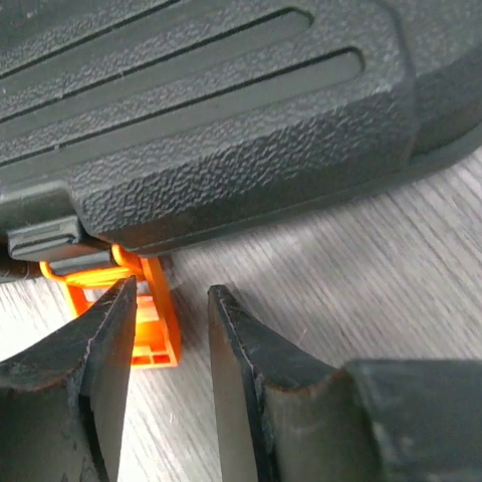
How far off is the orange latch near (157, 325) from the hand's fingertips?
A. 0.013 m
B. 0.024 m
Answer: A. 0.013 m
